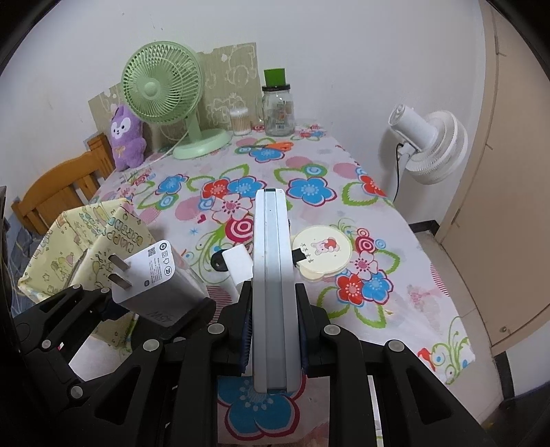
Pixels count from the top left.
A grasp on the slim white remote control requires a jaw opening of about two centimetres.
